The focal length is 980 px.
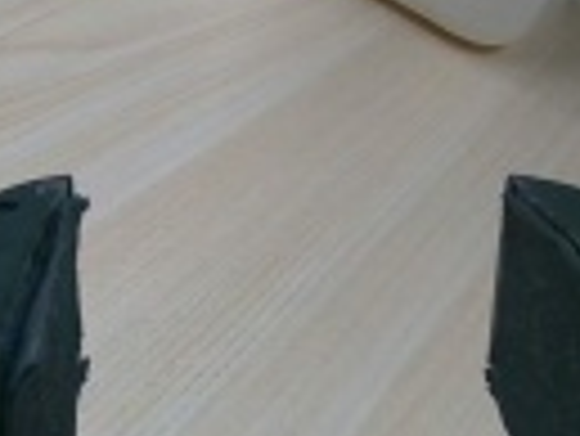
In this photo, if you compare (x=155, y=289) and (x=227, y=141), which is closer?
(x=155, y=289)

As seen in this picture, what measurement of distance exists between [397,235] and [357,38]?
0.376 ft

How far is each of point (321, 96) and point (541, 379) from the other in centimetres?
23.9

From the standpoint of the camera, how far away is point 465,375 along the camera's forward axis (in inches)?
9.82

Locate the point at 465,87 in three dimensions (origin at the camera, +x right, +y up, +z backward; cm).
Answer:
(6.5, 4.9, -37.0)

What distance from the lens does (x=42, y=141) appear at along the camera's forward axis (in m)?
0.26

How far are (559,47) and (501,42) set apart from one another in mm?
49

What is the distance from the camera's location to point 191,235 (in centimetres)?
25.4

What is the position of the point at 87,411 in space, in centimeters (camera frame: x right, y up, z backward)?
(-4.2, -4.0, -20.0)

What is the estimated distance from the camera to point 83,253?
235 mm

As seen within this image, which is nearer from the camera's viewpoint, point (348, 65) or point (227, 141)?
point (227, 141)

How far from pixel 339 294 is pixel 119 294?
0.06 metres

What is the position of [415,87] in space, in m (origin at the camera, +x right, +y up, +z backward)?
(0.045, 0.047, -0.357)

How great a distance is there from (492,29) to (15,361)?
1.098ft

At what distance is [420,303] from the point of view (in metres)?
0.27

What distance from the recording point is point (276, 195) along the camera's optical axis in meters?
0.28

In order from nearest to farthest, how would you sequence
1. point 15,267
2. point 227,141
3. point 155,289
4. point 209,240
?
point 15,267, point 155,289, point 209,240, point 227,141

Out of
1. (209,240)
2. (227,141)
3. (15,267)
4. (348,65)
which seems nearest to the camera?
(15,267)

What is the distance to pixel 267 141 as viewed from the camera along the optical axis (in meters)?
0.30

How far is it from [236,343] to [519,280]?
0.447 ft

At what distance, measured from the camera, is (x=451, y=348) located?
0.839 ft

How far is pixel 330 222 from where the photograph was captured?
279mm
